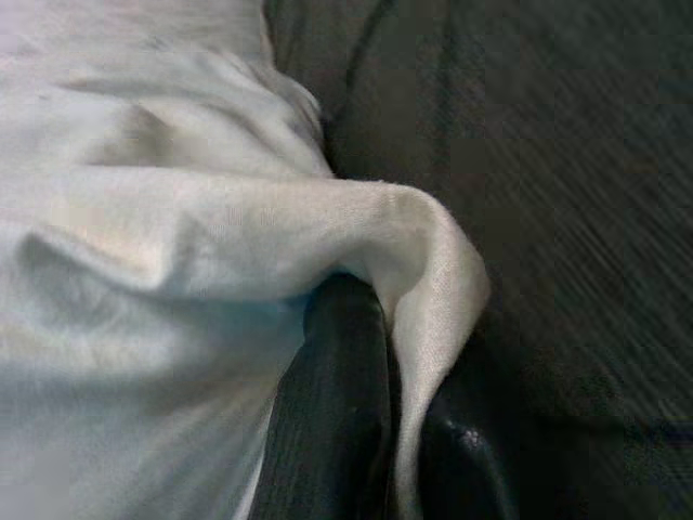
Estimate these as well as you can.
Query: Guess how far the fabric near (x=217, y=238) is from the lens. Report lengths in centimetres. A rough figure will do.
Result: Approx. 7 centimetres.
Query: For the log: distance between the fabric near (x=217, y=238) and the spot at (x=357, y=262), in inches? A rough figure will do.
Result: Approx. 1 inch.
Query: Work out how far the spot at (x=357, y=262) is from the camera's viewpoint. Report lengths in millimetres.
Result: Approx. 74 millimetres.
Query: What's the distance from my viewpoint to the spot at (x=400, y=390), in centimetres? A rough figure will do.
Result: Approx. 6 centimetres.
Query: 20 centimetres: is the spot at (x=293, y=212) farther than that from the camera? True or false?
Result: False.
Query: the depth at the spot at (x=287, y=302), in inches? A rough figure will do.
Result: Approx. 3 inches.
